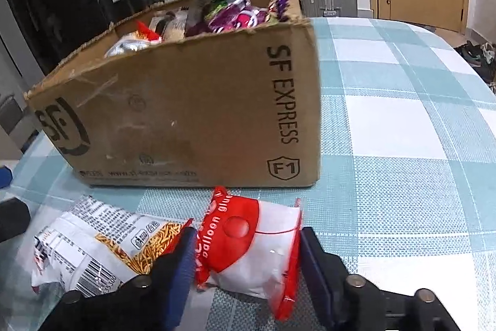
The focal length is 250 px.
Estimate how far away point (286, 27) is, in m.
0.090
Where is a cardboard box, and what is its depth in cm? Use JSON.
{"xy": [196, 112], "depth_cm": 12.8}
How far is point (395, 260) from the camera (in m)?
0.117
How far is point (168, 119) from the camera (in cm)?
13.3
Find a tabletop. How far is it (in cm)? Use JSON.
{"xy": [418, 137], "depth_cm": 16.8}
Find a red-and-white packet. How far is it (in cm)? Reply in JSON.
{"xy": [256, 250], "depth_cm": 11.2}
